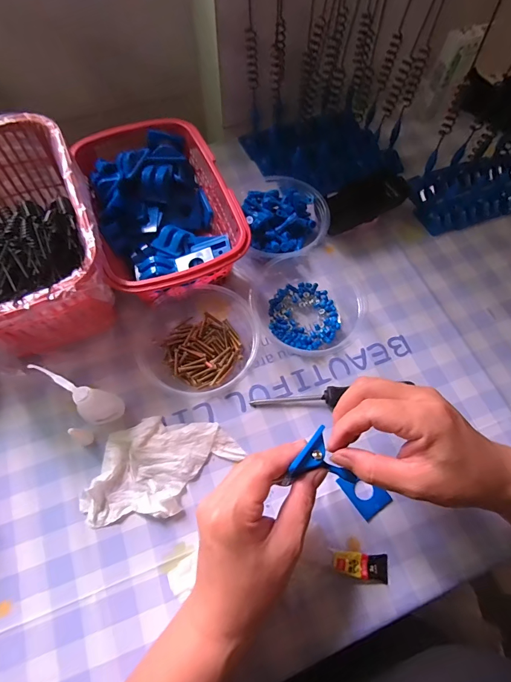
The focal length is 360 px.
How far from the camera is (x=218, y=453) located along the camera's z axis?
13.23 inches

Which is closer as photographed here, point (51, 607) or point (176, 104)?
point (51, 607)

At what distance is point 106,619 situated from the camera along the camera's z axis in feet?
0.933

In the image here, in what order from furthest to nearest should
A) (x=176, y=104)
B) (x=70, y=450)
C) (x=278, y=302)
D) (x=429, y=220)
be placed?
1. (x=176, y=104)
2. (x=429, y=220)
3. (x=278, y=302)
4. (x=70, y=450)

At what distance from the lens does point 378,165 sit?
0.475 metres

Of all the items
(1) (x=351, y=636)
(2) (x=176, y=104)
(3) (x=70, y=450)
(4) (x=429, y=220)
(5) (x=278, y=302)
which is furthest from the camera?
(2) (x=176, y=104)

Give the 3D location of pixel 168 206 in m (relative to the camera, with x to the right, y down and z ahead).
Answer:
(-0.103, -0.159, 0.425)

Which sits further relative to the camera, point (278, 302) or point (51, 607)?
point (278, 302)

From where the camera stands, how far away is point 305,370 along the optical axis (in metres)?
0.373

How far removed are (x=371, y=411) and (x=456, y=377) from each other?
18.5 centimetres

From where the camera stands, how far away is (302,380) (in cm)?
36.7

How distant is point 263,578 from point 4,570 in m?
0.226

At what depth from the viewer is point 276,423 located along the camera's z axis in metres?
0.351

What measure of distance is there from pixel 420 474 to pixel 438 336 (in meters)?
0.206

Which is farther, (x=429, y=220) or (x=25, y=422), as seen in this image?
(x=429, y=220)

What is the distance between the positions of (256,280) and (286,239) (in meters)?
0.060

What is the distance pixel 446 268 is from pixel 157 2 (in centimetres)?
50.6

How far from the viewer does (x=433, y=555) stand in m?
0.309

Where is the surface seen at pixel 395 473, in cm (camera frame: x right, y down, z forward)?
(9.2, 8.7, 23.6)

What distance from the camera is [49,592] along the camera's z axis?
29.0 cm

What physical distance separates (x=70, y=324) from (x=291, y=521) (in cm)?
25.9

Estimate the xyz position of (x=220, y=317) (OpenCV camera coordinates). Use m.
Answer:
(-0.038, -0.025, 0.393)

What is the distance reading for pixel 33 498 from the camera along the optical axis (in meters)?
0.317
